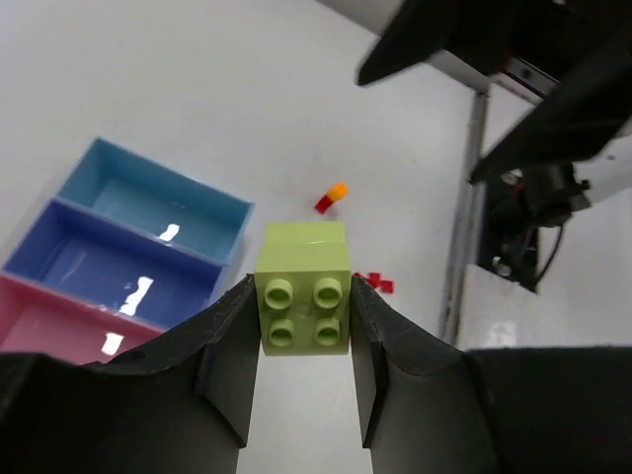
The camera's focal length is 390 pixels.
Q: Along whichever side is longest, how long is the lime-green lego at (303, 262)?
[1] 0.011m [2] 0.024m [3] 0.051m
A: [3] 0.051m
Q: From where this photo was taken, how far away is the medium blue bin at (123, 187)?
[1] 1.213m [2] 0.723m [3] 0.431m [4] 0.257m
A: [3] 0.431m
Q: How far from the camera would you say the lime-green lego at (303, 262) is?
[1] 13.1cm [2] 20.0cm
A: [1] 13.1cm
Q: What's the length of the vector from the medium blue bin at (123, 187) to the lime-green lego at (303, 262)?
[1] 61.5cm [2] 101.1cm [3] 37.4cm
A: [3] 37.4cm
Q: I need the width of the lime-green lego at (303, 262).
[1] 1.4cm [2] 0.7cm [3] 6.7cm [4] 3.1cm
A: [4] 3.1cm
